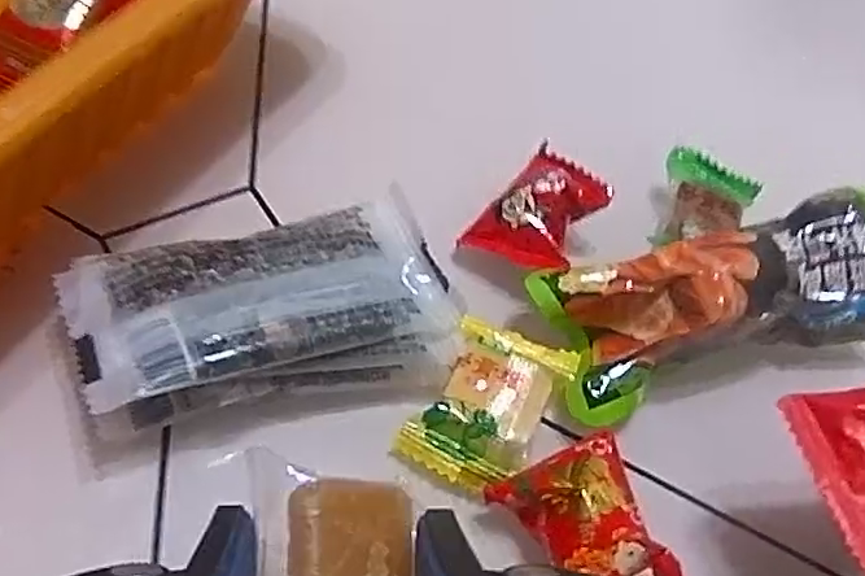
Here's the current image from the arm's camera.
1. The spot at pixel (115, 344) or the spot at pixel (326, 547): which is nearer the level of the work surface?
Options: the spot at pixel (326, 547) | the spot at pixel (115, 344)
the spot at pixel (115, 344)
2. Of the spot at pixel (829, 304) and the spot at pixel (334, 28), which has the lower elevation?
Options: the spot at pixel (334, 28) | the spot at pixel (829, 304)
the spot at pixel (334, 28)
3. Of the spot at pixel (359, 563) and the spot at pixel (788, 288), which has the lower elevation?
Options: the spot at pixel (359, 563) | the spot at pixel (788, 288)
the spot at pixel (788, 288)
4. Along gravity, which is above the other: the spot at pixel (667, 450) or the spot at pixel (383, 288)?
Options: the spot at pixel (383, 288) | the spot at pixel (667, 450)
the spot at pixel (383, 288)
